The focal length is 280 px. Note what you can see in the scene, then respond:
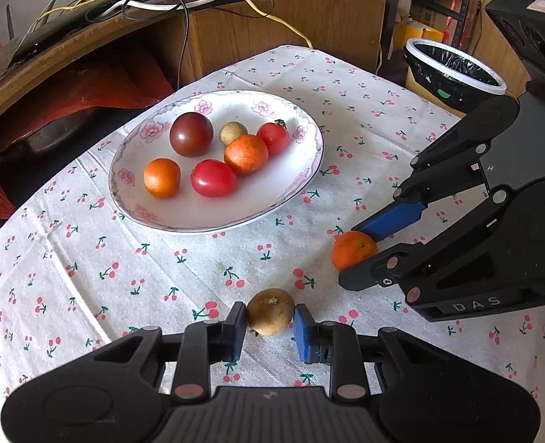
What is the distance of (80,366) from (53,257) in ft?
0.652

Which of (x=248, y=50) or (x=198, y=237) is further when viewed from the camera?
(x=248, y=50)

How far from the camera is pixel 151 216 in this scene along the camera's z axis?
191 mm

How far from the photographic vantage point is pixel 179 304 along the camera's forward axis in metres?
0.172

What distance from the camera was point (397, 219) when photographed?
16.1cm

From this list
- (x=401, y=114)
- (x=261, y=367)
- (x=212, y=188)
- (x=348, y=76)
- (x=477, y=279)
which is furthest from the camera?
(x=348, y=76)

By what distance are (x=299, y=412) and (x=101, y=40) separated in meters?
0.374

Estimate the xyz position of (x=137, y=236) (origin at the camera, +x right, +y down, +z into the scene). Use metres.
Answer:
(-0.109, 0.010, 0.205)

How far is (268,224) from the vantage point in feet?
0.692

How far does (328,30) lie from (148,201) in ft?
1.488

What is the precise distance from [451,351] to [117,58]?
2.019ft

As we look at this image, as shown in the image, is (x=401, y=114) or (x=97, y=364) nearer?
(x=97, y=364)

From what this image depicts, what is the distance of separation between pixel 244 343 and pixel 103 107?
1.372 feet

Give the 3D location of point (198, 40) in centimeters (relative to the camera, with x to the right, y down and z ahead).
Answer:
(-10.1, -25.7, 31.9)

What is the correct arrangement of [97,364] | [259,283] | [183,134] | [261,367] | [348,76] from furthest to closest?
1. [348,76]
2. [183,134]
3. [259,283]
4. [261,367]
5. [97,364]

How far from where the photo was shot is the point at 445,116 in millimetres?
293

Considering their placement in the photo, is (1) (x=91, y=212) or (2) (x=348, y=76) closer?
(1) (x=91, y=212)

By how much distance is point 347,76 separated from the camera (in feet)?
1.136

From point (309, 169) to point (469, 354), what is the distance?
18.1 cm

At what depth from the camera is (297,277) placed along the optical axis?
18.5cm

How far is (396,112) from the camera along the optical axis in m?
0.297

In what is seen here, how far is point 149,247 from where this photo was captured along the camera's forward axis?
0.655ft

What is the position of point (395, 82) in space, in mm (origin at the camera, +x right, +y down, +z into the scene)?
(352, -410, 670)
